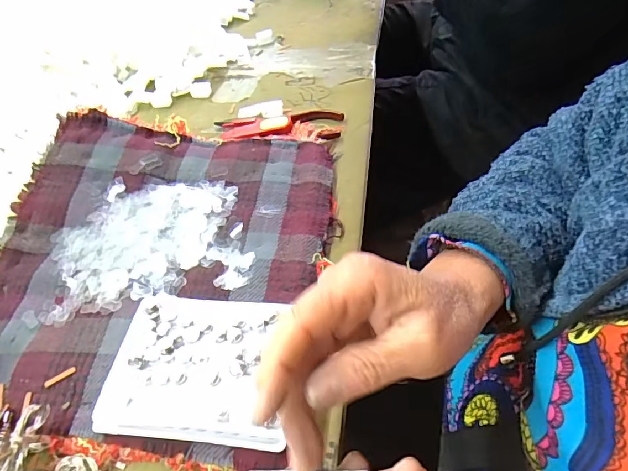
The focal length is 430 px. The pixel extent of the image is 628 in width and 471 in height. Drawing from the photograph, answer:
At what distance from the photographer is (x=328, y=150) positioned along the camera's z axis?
47.2cm

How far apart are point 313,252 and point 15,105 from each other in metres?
0.482

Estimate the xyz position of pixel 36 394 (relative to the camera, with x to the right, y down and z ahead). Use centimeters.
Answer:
(-19.9, 11.4, 30.7)

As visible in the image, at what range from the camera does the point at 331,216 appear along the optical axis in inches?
15.89

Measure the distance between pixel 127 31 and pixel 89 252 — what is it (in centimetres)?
43.2

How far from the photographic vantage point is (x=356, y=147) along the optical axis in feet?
1.571

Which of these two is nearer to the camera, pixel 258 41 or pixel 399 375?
pixel 399 375

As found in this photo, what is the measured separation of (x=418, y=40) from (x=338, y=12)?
0.310m

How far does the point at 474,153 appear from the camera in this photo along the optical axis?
2.571 ft

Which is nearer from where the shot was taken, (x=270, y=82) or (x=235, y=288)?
(x=235, y=288)

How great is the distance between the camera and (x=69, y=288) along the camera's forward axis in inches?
14.34

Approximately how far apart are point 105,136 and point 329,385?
1.279 ft

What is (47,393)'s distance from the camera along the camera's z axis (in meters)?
0.307

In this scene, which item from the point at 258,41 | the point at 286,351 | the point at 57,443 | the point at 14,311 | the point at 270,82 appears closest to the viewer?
the point at 286,351

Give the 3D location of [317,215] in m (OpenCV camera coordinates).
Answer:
(0.003, -0.019, 0.398)

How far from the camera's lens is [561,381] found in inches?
9.32

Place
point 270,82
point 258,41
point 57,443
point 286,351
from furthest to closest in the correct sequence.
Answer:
point 258,41
point 270,82
point 57,443
point 286,351

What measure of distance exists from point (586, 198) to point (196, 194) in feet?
1.052

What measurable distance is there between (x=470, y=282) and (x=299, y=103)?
38.6 centimetres

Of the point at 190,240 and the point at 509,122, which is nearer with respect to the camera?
the point at 190,240

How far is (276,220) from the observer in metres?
0.395

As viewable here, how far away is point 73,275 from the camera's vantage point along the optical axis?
370 millimetres

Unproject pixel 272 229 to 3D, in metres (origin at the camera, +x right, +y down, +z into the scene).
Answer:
(-0.038, -0.006, 0.389)
